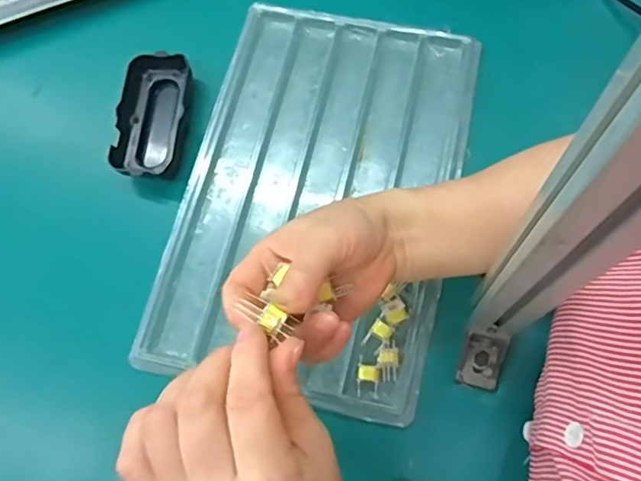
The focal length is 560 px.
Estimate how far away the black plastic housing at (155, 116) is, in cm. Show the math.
Opposite edges: (162, 52), (141, 176)
Actual size ≈ 10.6 cm
Size in pixels = √((162 - 141)² + (176 - 52)²) = 126 px
Distance from the camera = focal length × actual size / size in pixels = 560 × 10.6 / 126 = 47.1 cm
